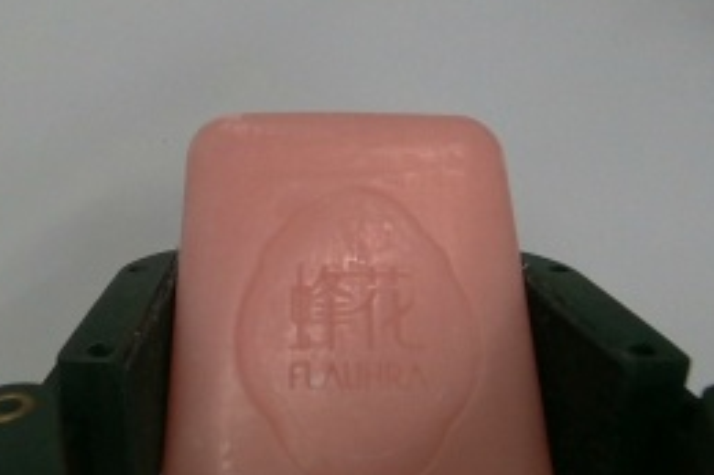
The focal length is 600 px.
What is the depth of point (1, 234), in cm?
16.0
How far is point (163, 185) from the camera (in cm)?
16.8
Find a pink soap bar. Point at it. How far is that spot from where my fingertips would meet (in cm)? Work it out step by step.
Where the fingertips would meet: pixel (328, 300), depth ≈ 11.4 cm
Pink soap bar: pixel (361, 473), depth ≈ 7.4 cm
Forward = object depth - fingertip depth = 7.4 - 11.4 = -4.0 cm
Right of the fingertips ≈ 0.1 cm
Down from the fingertips ≈ 1.9 cm
Total distance = √(forward² + right² + down²) = √((-4.0)² + 0.1² + 1.9²) = 4.4 cm
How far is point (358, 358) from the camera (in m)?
0.078
